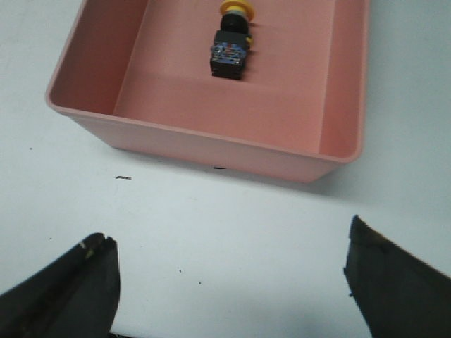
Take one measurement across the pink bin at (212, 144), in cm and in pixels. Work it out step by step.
Actual span ≈ 24.0 cm
Opposite edges: (47, 91), (364, 91)
Apparent span = 364 − 47 = 317 px
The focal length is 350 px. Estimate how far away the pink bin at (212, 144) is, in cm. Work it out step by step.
Distance = focal length × actual span / apparent span = 350 × 24.0 / 317 = 26.5 cm
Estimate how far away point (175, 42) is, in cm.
39.7
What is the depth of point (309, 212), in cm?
33.8
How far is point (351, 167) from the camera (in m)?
0.352
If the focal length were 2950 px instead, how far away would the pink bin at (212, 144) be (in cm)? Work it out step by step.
Distance = focal length × actual span / apparent span = 2950 × 24.0 / 317 = 223.3 cm
